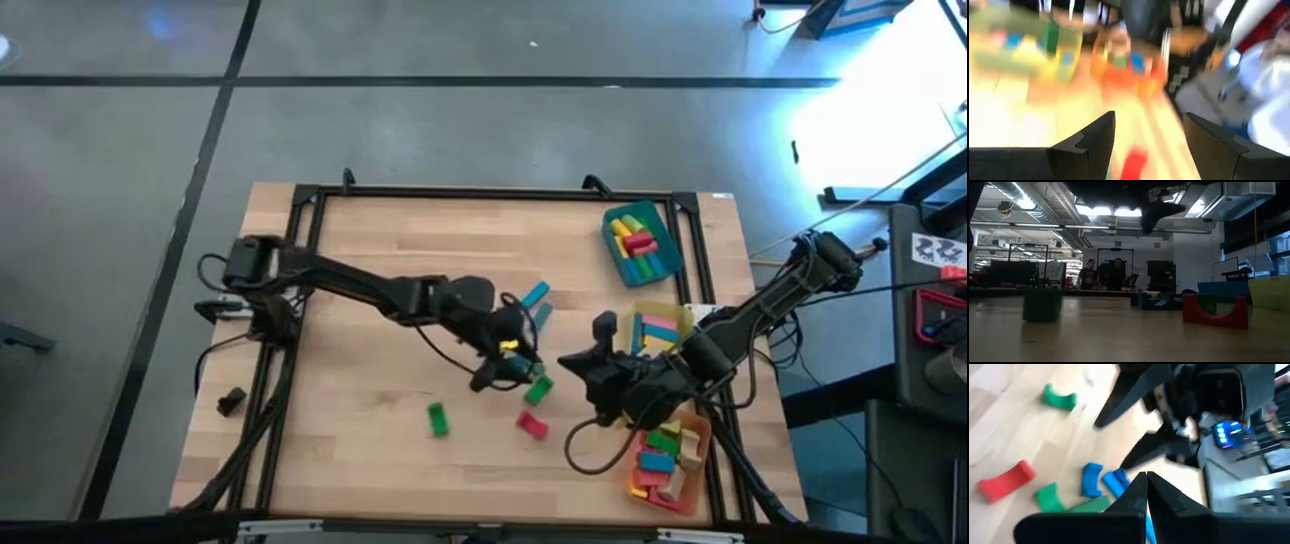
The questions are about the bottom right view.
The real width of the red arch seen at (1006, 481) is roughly 3.0 cm.
